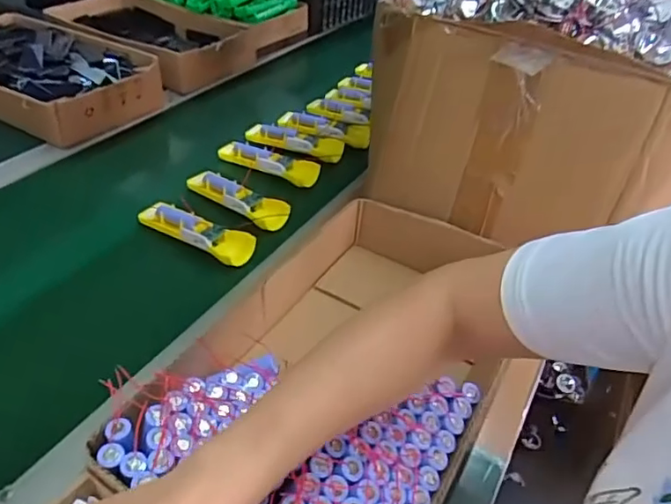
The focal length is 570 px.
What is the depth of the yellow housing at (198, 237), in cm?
73.3
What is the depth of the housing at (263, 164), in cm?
88.0
